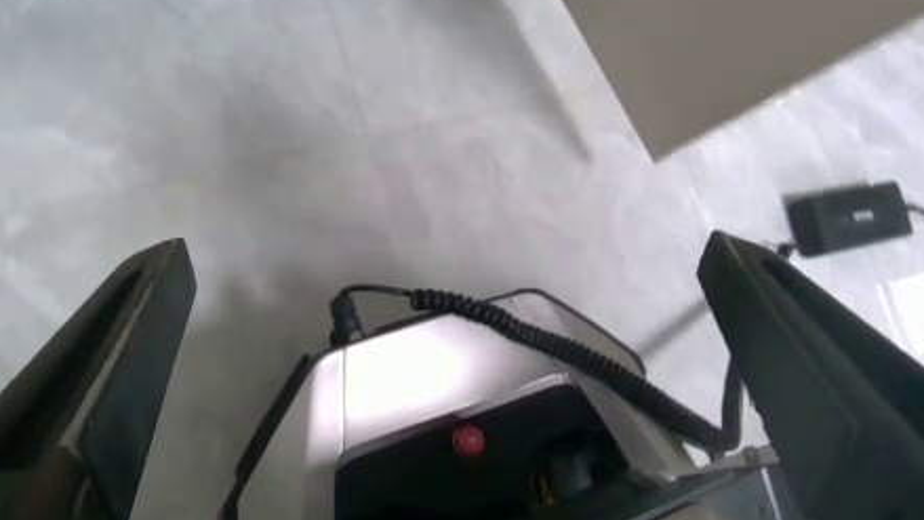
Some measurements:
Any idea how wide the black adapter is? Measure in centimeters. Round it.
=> 10
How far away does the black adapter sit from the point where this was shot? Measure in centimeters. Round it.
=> 110
